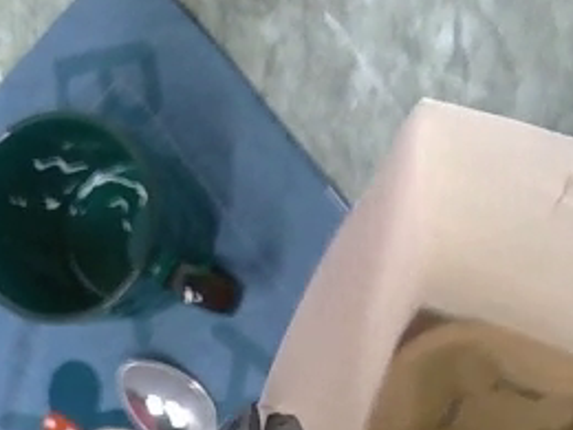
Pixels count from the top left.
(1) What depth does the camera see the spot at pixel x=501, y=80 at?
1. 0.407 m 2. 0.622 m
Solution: 1
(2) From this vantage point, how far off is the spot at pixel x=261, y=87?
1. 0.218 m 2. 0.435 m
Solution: 2
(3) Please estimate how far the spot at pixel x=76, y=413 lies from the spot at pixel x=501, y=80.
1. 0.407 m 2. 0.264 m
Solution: 2
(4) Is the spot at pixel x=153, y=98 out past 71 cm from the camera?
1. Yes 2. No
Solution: 2
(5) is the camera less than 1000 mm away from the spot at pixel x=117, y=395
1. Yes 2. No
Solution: 1
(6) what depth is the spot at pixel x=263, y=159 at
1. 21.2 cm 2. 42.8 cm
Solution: 2
